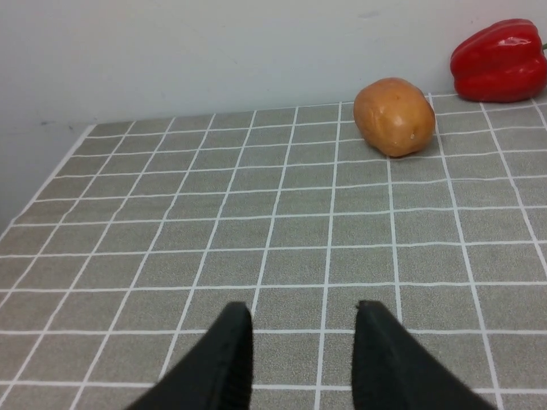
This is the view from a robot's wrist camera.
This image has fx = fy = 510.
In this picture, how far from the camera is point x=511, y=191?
approximately 389 mm

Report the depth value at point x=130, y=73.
approximately 569 mm

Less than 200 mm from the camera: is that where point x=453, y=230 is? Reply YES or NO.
NO

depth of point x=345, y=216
approximately 394 mm

